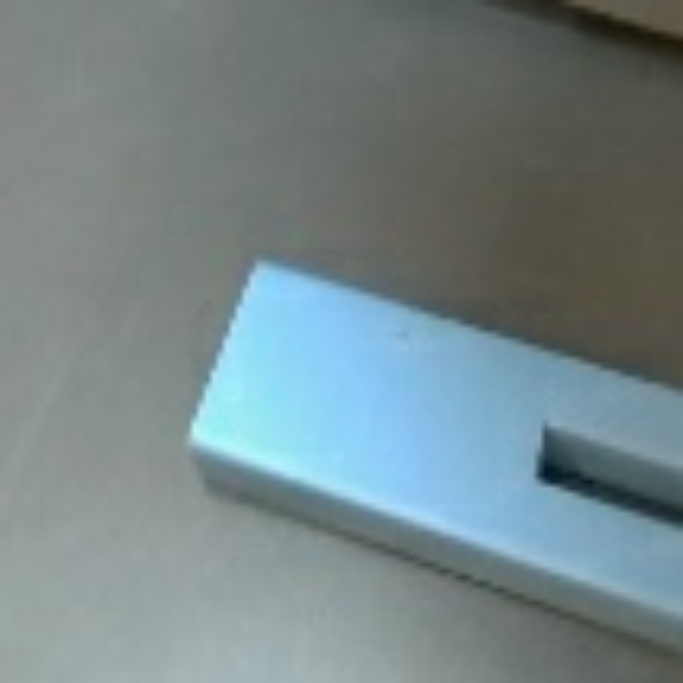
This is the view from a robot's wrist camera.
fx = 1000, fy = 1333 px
Work out which of the spot at (654, 111) and the spot at (450, 481) is closer to the camera. Tell me briefly.

The spot at (450, 481), by the look of it.

Hey, which is nearer the camera, the spot at (660, 341) or the spot at (201, 175)? Tell me briefly.

It looks like the spot at (660, 341) is nearer.

distance from camera to the spot at (264, 513)? No need to be exact. Tell me briefly.

Looks like 233 mm.

depth of the spot at (526, 271)
No need to be exact. Tell me briefly.

I'd say 250 mm.

